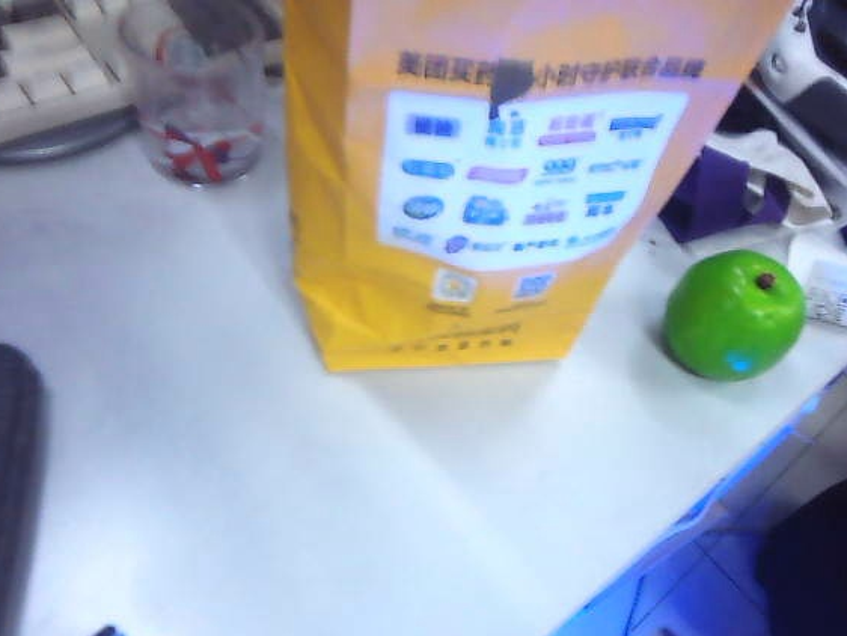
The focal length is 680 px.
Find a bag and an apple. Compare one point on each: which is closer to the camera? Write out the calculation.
Bag: at (487, 149), depth: about 25.4 cm
Apple: at (734, 308), depth: about 40.1 cm
Comparison: 25.4 < 40.1
Answer: bag
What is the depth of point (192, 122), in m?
0.403
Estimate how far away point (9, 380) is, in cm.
32.5
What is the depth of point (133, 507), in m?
0.327
